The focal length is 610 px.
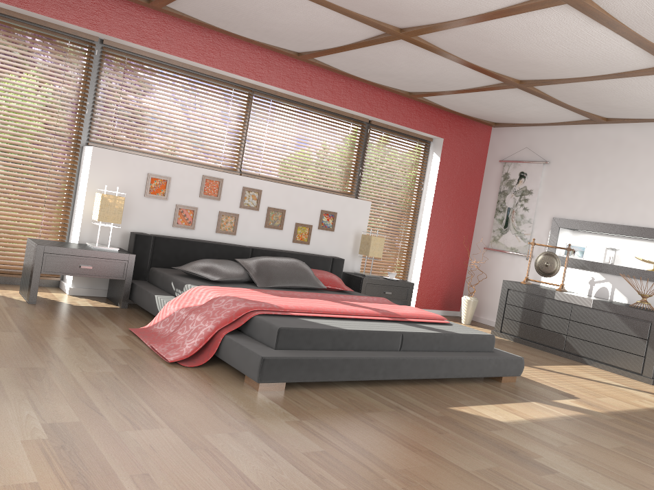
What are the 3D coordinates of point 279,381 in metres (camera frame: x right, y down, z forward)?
(-0.25, 0.72, 3.19)

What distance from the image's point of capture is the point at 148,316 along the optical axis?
4550mm

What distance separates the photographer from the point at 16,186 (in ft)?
16.0

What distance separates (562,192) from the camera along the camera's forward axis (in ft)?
22.0

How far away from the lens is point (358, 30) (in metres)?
4.55

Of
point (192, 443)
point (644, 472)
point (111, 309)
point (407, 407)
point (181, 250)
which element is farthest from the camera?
point (181, 250)

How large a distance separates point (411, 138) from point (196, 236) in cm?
296

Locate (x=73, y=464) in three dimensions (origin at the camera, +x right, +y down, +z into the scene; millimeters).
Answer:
(-835, 722, 2017)

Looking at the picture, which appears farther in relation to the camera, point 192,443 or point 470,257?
point 470,257

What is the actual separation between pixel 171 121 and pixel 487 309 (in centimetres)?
428

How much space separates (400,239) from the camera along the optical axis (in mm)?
7228

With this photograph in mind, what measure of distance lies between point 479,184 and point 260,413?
5507mm

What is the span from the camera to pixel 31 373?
9.33 feet

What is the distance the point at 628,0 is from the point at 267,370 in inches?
109

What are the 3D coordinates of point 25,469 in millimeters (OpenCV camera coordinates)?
(-951, 707, 1932)

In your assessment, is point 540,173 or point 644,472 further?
point 540,173

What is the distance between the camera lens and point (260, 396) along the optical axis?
10.1 ft

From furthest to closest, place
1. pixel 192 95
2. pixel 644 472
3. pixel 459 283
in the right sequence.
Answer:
pixel 459 283 > pixel 192 95 > pixel 644 472

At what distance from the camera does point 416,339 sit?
3934 millimetres

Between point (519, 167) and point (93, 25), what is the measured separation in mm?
4823

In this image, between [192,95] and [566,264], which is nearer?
[192,95]

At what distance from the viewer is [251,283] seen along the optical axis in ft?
16.4

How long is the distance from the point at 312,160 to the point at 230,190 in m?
1.16
